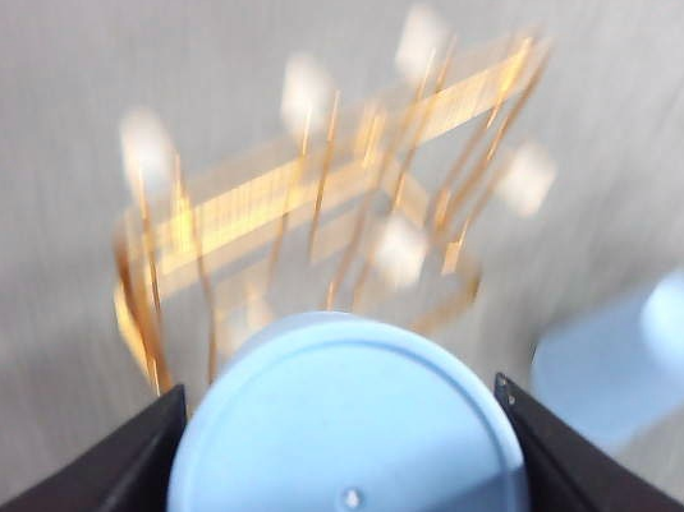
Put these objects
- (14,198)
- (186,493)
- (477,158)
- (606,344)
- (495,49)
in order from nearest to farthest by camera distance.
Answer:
(186,493) → (606,344) → (14,198) → (477,158) → (495,49)

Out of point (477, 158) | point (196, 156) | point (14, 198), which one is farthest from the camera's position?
point (477, 158)

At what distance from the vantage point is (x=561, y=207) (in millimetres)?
503

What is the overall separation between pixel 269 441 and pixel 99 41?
1.694 ft

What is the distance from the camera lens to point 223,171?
1.528 feet

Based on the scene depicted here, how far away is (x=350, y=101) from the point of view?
524 mm

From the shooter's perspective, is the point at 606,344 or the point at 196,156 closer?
the point at 606,344

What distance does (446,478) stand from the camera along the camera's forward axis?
0.297ft

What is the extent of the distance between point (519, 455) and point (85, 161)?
433 mm

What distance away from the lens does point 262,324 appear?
0.405 metres

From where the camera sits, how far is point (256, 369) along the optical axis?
8.9 cm

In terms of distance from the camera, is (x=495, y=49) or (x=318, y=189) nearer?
(x=318, y=189)

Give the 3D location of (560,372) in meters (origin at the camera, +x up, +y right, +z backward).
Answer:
(-0.078, 0.147, -0.392)

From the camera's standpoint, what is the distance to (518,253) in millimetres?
471

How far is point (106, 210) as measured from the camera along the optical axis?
430 mm

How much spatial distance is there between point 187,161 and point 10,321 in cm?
17.3

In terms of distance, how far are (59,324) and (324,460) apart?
34.5 centimetres

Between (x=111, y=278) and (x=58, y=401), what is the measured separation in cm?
8.8

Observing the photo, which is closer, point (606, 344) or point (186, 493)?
point (186, 493)

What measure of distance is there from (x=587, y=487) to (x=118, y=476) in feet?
0.222

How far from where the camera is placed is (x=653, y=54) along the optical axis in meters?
0.631

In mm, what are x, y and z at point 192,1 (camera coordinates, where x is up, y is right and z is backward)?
(241, -142, -554)

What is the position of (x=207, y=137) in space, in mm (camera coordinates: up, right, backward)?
(98, -111, -480)
